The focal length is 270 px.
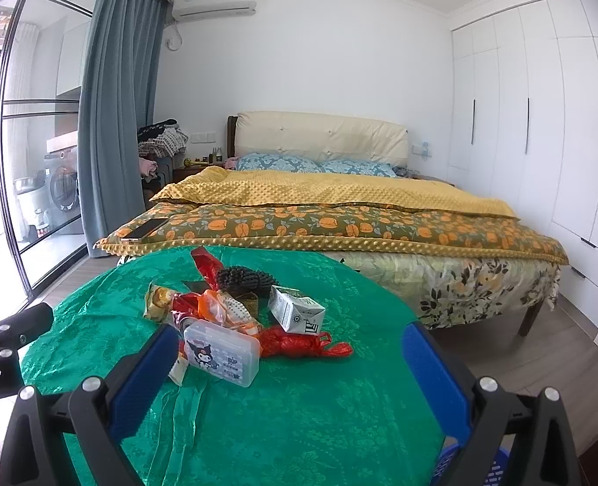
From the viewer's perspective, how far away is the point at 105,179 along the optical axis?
1408 millimetres

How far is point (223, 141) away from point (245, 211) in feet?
6.31

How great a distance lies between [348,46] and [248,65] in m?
1.02

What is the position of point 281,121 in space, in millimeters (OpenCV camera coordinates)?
(-149, -1115, 2280)

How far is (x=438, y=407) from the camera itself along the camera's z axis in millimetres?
72

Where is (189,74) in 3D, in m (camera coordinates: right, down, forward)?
(-1.068, -1.712, 2.148)

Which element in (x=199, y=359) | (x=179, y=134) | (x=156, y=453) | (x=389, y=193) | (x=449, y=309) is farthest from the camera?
(x=179, y=134)

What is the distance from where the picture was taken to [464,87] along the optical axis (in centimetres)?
214.3

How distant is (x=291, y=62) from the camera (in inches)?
86.46

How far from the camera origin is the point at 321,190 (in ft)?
3.68

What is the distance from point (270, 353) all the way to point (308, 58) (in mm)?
2702

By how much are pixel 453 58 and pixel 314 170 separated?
2.28 metres

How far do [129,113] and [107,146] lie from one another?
325 millimetres

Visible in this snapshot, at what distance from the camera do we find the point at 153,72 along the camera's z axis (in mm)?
2019

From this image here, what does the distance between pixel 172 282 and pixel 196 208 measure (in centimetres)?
54.8

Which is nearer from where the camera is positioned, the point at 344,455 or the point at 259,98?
the point at 344,455

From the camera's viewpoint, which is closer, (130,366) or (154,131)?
(130,366)

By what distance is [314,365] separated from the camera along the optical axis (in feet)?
1.07

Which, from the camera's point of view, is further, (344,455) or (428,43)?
(428,43)

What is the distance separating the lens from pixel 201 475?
0.17 metres

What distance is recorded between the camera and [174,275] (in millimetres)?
512

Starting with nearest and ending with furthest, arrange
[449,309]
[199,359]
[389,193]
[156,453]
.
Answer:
[156,453] → [199,359] → [449,309] → [389,193]

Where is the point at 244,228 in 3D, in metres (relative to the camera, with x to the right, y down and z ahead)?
(-0.141, -0.038, 0.684)
